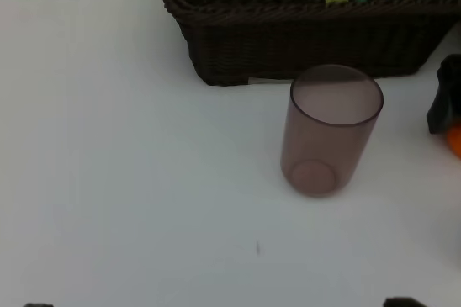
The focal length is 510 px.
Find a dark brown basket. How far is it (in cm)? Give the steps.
Position in the image: (243, 34)
Edges: (184, 37), (442, 37)
Apparent span = 442 − 184 = 258 px
True span ≈ 24.2 cm
Depth = focal length × true span / apparent span = 510 × 24.2 / 258 = 47.8 cm
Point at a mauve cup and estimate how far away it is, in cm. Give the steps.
Position in the image: (336, 101)
Edges: (296, 189), (349, 67)
Apparent span = √((349 − 296)² + (189 − 67)²) = 133 px
True span ≈ 11.0 cm
Depth = focal length × true span / apparent span = 510 × 11.0 / 133 = 42.2 cm
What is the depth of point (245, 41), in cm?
48.4
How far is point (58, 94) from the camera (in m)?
0.545
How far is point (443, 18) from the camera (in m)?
0.458
